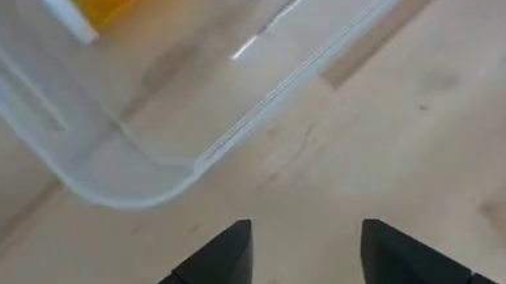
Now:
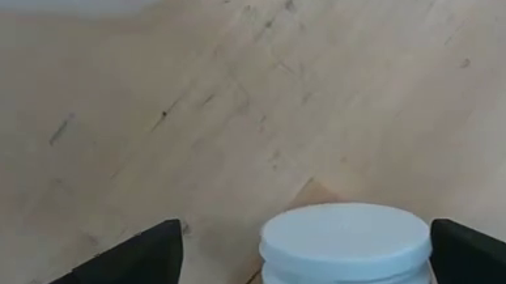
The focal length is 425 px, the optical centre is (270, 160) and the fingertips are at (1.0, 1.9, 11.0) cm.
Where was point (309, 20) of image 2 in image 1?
[285, 186]
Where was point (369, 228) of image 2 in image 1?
out of view
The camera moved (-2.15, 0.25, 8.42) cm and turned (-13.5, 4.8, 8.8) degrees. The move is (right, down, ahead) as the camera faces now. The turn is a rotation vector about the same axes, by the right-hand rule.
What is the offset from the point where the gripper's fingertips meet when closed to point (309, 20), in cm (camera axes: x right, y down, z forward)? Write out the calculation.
Match in image 1: (285, 186)
Lens distortion: small
Without the rotation = (285, 186) rotated by (13.5, -4.8, -8.8) degrees = (245, 86)
Parallax in y = 86 - 20 = 66 px
Pixels from centre = 86 - 160 = -74 px
Depth = (focal length * move down - pixels from centre * move ahead) / parallax = (425 * 0.25 - (-74) * 8.42) / 66 = (106.25 - (-623.08)) / 66 = 729.33 / 66 = 11.1 cm
Right of the camera = (x - centre x) * depth / focal length = (309 - 270) * 11.1 / 425 = 1.0 cm
Down from the camera = (y - centre y) * depth / focal length = (20 - 160) * 11.1 / 425 = -3.7 cm
From the fingertips = (right, down, depth) - fingertips = (1.0, -3.7, 11.1) - (1.0, 1.9, 11.0) = (0.0, -5.6, 0.1) cm
Between the fingers? no
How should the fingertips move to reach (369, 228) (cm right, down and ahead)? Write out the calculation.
Match in image 1: out of view, so can't triangulate
Depth by eye ≈ 10.4 cm
Right of the camera = (x - centre x) * depth / focal length = (369 - 270) * 10.4 / 425 = 2.4 cm
Down from the camera = (y - centre y) * depth / focal length = (228 - 160) * 10.4 / 425 = 1.7 cm
From the fingertips = (right, down, depth) - fingertips = (2.4, 1.7, 10.4) - (1.0, 1.9, 11.0) = (1.4, -0.2, -0.6) cm
Between the fingers? yes
